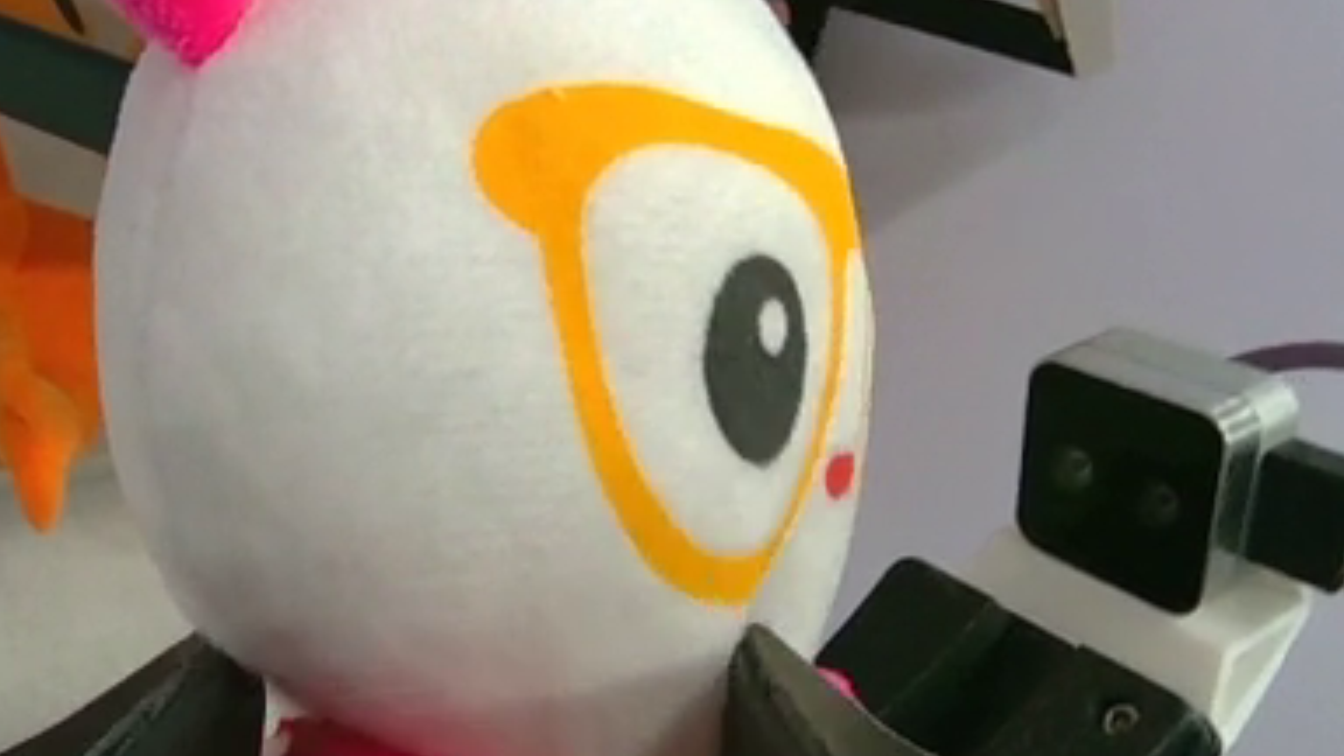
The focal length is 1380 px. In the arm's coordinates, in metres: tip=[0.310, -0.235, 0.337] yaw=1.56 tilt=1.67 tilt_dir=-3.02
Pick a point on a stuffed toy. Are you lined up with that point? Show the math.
Stuffed toy: pixel (488, 306)
Where the gripper would land if lowered straight down: (492, 646)
Offset right in the picture ≈ -0.035 m
Offset up in the picture ≈ -0.001 m
Picture right, in the arm's axes = (cos(yaw), sin(yaw)) = (cos(1.56), sin(1.56)) = (0.011, 1.000)
Picture up, in the arm's axes = (-sin(yaw), cos(yaw)) = (-1.000, 0.011)
Move = offset right × picture right + offset up × picture up = -0.035 × (0.011, 1.000) + (-0.001) × (-1.000, 0.011) = (0.001, -0.035) m
Target = tip + move = (0.310, -0.235) + (0.001, -0.035) = (0.311, -0.270) m
Length of the move = √(0.001² + (-0.035)²) = 0.035 m
Lined up (within 0.02 m)? 0.035 ≥ 0.02, so no
